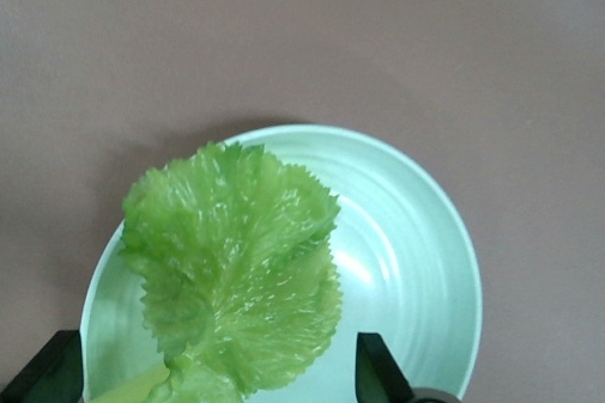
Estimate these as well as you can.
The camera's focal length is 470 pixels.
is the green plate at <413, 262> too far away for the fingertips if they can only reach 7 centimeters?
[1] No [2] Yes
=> [2] Yes
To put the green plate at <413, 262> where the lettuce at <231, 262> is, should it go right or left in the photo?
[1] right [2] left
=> [2] left
